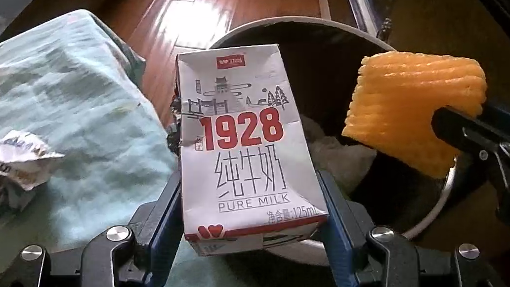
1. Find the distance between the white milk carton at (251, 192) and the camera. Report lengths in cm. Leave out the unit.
9.6
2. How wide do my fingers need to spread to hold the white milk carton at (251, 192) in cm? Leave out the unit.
4.5
